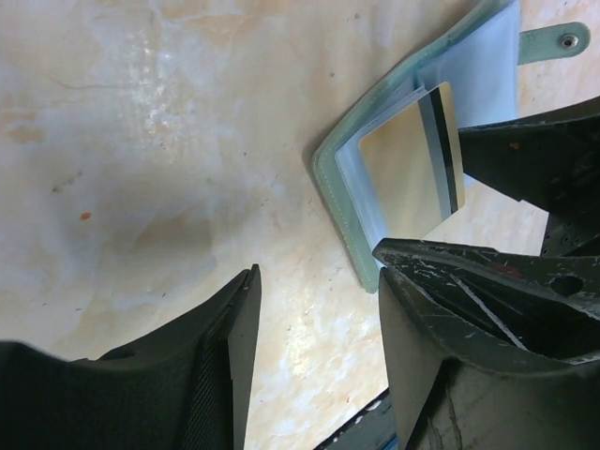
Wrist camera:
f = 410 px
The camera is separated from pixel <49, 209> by 0.115 m.
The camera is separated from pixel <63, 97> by 0.108 m.
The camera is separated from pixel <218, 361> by 0.088 m.
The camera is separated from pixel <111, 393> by 0.048 m.
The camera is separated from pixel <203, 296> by 0.161 m.
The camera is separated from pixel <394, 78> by 0.190 m.
